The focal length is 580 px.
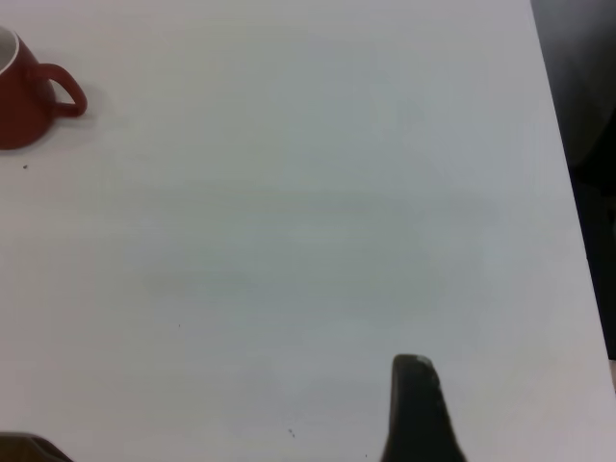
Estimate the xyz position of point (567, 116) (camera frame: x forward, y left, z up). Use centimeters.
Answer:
(114.1, -51.1, 23.0)

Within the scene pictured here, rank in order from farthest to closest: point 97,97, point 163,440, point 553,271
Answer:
point 97,97 → point 553,271 → point 163,440

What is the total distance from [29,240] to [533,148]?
0.474 m

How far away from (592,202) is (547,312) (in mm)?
460

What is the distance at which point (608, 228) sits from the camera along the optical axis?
84.7 centimetres

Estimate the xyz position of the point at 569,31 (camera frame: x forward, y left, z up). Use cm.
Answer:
(95.1, -42.9, 33.0)

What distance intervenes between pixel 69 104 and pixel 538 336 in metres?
0.471

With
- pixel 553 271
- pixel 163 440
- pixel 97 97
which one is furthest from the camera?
pixel 97 97

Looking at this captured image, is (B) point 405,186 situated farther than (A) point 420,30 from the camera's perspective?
No

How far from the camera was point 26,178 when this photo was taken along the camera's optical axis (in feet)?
1.805

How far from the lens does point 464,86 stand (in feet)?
1.994

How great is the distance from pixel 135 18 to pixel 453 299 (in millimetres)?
456

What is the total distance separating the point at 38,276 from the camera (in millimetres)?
503

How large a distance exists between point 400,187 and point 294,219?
106 mm

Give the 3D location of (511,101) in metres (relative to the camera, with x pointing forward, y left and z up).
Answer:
(0.598, -0.212, 0.136)

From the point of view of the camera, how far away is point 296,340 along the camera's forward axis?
47.7cm

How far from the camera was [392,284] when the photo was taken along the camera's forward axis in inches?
19.74

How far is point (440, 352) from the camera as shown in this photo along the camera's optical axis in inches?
18.61

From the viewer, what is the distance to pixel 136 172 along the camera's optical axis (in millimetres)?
554

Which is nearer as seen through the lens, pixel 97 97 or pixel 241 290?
pixel 241 290

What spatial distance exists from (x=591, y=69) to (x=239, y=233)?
0.813 meters

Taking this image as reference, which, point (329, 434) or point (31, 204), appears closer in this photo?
point (329, 434)

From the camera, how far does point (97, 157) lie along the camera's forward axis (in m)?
0.562
